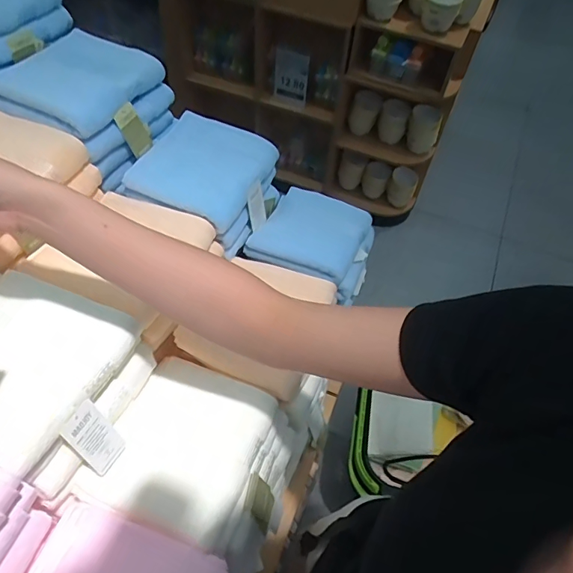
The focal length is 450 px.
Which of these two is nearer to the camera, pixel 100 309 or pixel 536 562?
pixel 536 562

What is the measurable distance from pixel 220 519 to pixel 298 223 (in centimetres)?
42.9

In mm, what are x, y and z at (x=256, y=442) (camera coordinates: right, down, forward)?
(-34, 179, 519)

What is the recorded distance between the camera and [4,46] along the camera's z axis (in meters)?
0.609

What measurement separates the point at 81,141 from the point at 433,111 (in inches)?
59.34

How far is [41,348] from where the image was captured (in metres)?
0.444

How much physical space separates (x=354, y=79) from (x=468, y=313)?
1.486 meters

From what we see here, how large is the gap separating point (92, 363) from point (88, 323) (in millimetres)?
46

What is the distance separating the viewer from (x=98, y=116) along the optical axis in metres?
0.588

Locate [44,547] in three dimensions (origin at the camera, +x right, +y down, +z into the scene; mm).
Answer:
(-227, 244, 423)

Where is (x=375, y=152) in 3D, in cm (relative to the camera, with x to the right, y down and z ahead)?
(36.4, -54.9, 185.6)

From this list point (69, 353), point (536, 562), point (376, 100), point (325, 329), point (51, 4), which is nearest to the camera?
point (536, 562)

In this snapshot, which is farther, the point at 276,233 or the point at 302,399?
the point at 276,233

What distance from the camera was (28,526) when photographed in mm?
402

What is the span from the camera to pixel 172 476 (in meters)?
0.473

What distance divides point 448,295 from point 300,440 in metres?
1.951

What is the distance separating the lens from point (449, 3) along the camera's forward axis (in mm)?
1422

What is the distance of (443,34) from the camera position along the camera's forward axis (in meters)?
1.476

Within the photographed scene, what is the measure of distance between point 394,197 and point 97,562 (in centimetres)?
195.6

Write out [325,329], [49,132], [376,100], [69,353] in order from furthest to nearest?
1. [376,100]
2. [49,132]
3. [69,353]
4. [325,329]

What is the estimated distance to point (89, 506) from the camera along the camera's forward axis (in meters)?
0.447

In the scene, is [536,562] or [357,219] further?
[357,219]

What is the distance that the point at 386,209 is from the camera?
84.21 inches
